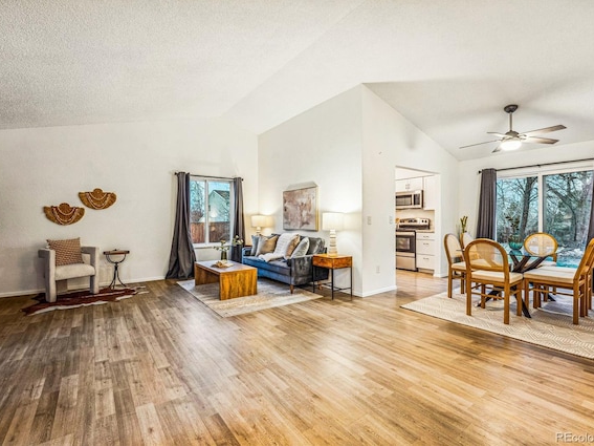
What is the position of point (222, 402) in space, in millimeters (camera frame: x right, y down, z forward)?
(-495, 1184, 2021)

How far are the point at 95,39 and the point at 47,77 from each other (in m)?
1.01

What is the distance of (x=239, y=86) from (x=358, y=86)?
1.88 metres

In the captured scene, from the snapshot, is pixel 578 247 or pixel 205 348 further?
pixel 578 247

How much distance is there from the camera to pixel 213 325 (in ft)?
11.4

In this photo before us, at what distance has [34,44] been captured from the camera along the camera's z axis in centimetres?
267

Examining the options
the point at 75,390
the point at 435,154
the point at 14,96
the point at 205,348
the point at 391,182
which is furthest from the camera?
the point at 435,154

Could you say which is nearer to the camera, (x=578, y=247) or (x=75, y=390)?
(x=75, y=390)

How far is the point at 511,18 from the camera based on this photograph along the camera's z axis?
3.06 meters

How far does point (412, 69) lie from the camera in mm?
4123

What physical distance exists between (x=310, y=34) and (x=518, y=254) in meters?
3.79

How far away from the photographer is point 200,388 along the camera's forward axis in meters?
2.18

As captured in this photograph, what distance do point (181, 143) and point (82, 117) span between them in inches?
73.1

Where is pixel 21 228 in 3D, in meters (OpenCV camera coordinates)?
(-4.57, 0.09, 4.96)

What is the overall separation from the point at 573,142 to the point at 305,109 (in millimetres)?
4737

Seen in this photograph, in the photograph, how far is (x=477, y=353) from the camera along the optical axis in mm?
2800

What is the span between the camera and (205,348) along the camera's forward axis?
2870 millimetres

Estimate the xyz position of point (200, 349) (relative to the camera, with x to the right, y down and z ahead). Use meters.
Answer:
(-0.90, 1.18, 2.85)

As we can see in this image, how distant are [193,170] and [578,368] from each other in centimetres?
648

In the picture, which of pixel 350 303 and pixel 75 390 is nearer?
pixel 75 390

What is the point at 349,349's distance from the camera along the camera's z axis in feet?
9.38

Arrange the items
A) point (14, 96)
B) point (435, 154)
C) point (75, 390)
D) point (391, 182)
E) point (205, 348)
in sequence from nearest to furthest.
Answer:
point (75, 390) < point (205, 348) < point (14, 96) < point (391, 182) < point (435, 154)

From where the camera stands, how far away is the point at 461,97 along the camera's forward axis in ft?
15.1
